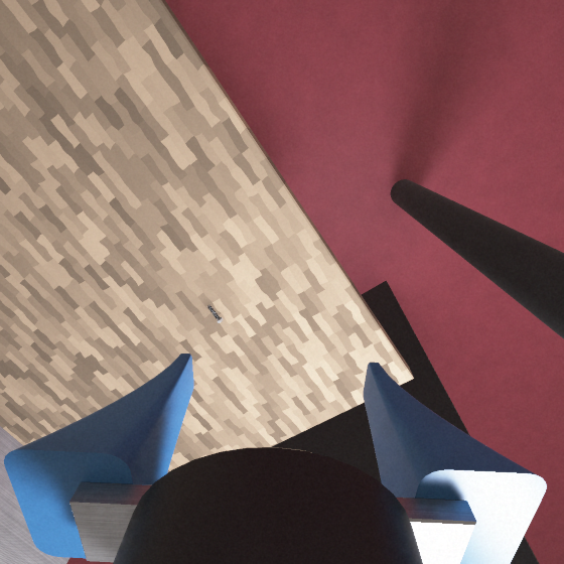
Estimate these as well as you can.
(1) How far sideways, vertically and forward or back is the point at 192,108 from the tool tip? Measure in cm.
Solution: left: 9.6 centimetres / up: 10.3 centimetres / forward: 29.3 centimetres
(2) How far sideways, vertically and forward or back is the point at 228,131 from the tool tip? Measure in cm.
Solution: left: 6.1 centimetres / up: 8.1 centimetres / forward: 29.1 centimetres
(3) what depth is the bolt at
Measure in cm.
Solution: 45.7 centimetres
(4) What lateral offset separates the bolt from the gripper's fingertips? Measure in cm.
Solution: left: 8.8 centimetres
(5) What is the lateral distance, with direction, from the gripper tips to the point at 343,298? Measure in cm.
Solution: right: 7.0 centimetres
